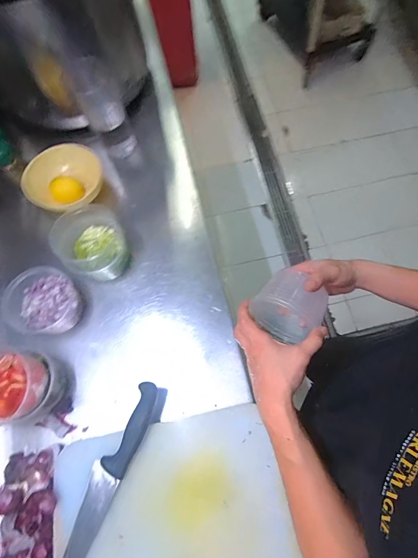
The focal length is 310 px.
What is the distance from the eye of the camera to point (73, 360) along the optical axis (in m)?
0.562

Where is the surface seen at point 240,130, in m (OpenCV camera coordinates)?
(0.180, -0.768, 1.653)

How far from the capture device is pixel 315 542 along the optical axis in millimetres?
286

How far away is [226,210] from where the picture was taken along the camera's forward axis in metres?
1.549

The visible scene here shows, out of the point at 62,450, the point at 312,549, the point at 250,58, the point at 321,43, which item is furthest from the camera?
the point at 250,58

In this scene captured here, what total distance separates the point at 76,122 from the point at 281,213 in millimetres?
1071

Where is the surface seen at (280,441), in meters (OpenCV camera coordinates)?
(0.085, 0.191, 0.343)

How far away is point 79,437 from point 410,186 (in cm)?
174.4

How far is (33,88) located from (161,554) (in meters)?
0.862

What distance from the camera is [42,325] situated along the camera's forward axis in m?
0.564

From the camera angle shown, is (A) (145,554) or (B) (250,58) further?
(B) (250,58)

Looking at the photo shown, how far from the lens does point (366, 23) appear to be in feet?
4.908

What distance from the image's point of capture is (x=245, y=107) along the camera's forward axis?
1.696 m

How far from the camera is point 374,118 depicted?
1.705 metres

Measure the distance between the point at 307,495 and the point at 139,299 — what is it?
42.2 centimetres

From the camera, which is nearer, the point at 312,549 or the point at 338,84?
the point at 312,549

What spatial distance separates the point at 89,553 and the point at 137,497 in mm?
92

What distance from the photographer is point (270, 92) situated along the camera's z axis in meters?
1.706

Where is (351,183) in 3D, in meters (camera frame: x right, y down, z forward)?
(0.755, -0.497, 1.575)

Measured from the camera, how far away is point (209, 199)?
1.552 meters

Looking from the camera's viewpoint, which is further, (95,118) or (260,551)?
(95,118)

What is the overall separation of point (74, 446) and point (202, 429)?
20.9cm

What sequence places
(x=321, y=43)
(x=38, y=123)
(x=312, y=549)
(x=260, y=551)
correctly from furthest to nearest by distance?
(x=321, y=43), (x=38, y=123), (x=260, y=551), (x=312, y=549)
